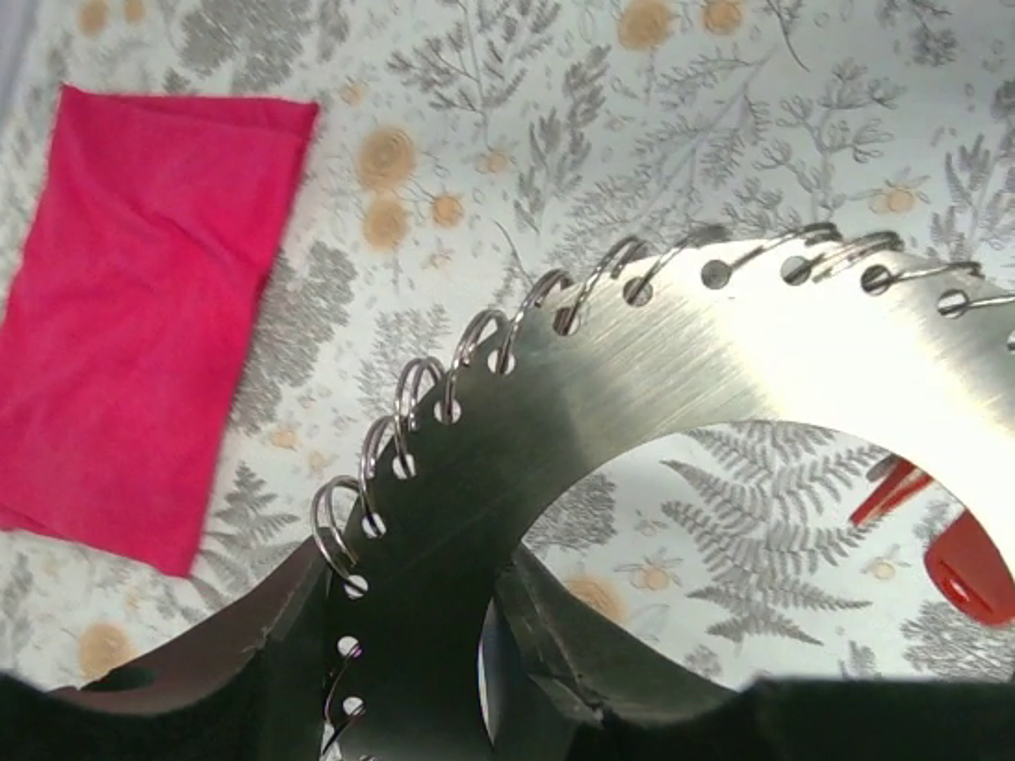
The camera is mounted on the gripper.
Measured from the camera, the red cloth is 46.9 cm away.
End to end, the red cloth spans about 30.5 cm.
